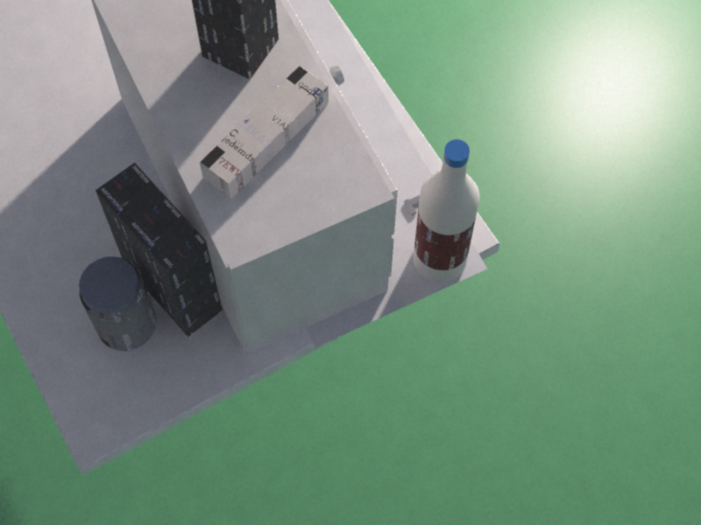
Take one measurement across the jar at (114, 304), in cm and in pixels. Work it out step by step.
Real span ≈ 7.8 cm
Edge pixels: (90, 317), (145, 289)
Span in the image = √((145 − 90)² + (317 − 289)²) = 62 px
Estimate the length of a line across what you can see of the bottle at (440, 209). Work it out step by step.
Real span ≈ 7.2 cm
Edge pixels: (419, 207), (476, 214)
Span in the image = √((476 − 419)² + (214 − 207)²) = 57 px
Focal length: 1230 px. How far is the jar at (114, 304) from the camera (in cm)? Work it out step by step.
Depth = focal length × real span / span in the image = 1230 × 7.8 / 62 = 154.7 cm
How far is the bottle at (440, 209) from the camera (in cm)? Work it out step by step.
Depth = focal length × real span / span in the image = 1230 × 7.2 / 57 = 155.4 cm
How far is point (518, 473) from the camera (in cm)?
226.8
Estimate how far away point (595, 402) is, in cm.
232.7
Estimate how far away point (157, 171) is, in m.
1.788
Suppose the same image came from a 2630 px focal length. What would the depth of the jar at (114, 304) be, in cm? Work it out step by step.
Depth = focal length × real span / span in the image = 2630 × 7.8 / 62 = 330.9 cm
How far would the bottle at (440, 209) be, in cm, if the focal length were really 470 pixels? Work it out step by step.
Depth = focal length × real span / span in the image = 470 × 7.2 / 57 = 59.4 cm
